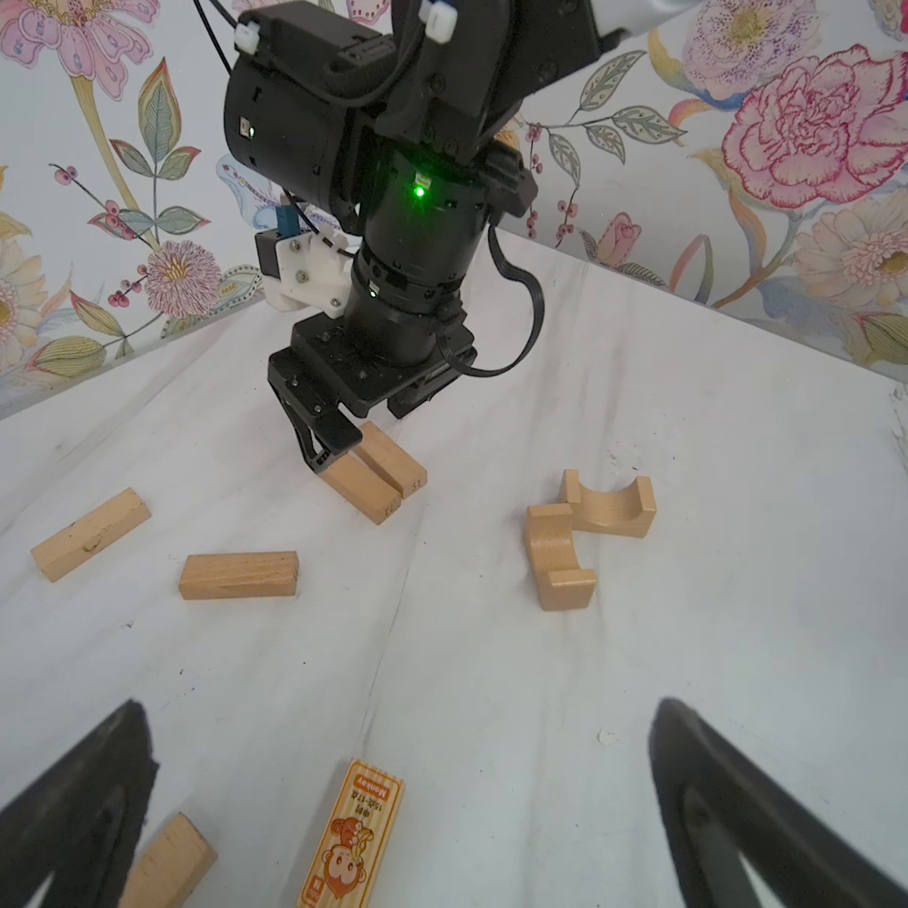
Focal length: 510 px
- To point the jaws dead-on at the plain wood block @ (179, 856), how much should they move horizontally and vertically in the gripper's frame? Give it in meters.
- The gripper should go 0.102m to the left and 0.182m down.
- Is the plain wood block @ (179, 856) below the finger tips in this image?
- Yes.
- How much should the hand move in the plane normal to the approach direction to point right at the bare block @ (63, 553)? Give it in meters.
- The alignment correction needed for the bare block @ (63, 553) in the tool frame is 0.234m to the left and 0.140m down.
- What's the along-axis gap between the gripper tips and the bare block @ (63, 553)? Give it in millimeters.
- Estimated 229mm.
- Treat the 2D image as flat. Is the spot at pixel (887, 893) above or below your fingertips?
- In the 2D image, the spot at pixel (887, 893) is below the fingertips.
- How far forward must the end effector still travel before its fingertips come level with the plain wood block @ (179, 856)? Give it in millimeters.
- 72mm more.
